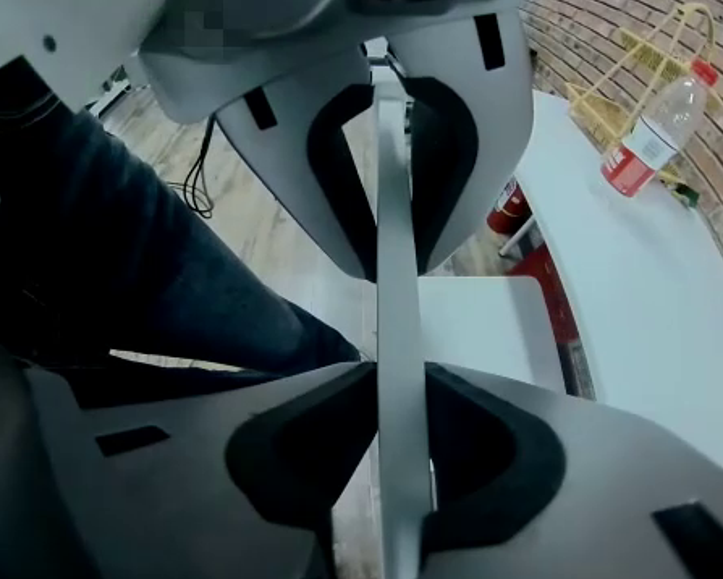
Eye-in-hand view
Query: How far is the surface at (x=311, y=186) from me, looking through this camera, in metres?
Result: ~0.100 metres
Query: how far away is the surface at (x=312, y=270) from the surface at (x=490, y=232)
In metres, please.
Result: ~0.861 metres
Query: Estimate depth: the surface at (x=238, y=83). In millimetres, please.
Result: ~65 millimetres
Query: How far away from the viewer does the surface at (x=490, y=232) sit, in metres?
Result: ~1.078 metres
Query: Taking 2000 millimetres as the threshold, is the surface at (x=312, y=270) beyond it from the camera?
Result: no
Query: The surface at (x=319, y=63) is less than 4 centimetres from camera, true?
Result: no
